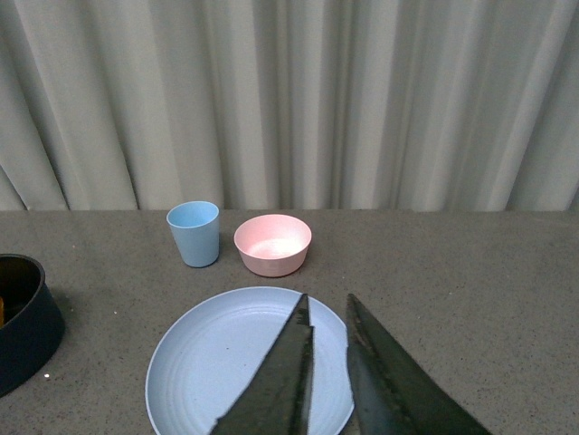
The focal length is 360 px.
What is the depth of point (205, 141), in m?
0.647
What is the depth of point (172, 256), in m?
0.592
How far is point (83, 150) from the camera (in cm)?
64.6
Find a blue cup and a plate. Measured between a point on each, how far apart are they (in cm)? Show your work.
Blue cup: at (197, 244), depth ≈ 53.0 cm
Plate: at (208, 357), depth ≈ 41.0 cm
Offset across the image ≈ 12.9 cm
Depth offset = 53.0 - 41.0 = 12.0 cm
Straight-line distance = √(offset across the image² + depth offset²) = √(12.9² + 12.0²) = 17.6 cm
